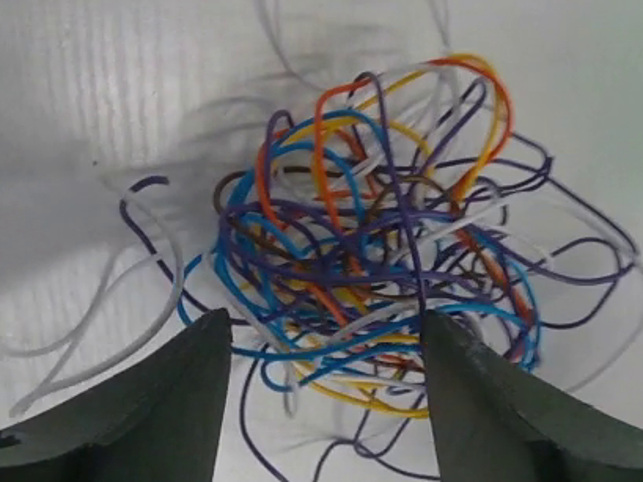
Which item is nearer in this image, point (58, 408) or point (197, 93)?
point (58, 408)

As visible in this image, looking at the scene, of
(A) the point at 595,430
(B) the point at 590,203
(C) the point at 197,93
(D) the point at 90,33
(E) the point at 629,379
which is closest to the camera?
(A) the point at 595,430

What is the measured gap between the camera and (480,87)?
22.7 centimetres

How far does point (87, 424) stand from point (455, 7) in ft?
0.60

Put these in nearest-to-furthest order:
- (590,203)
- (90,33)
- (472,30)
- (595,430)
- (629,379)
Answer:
(595,430) → (90,33) → (472,30) → (590,203) → (629,379)

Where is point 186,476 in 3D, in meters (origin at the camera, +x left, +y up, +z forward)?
(0.022, -0.038, 0.099)

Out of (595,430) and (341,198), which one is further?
(341,198)

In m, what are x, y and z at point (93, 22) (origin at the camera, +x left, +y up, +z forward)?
(0.053, 0.051, 0.145)

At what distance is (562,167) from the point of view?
277 mm

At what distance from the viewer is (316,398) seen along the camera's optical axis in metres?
0.23

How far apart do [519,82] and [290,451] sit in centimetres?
16.8

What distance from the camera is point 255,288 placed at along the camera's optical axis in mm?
168

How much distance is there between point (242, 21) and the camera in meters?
0.17

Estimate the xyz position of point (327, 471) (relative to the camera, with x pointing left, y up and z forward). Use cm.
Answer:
(-0.3, -9.3, 24.7)

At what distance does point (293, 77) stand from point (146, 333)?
3.36 inches

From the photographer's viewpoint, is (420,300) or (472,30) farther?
(472,30)

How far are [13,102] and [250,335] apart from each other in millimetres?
98

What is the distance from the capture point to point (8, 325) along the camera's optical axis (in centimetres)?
15.4

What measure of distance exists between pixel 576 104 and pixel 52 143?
0.22m

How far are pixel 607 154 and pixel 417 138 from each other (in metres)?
0.14

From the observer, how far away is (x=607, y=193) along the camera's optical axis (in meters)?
0.31

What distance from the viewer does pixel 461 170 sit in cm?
23.2

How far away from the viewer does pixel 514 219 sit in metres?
0.27
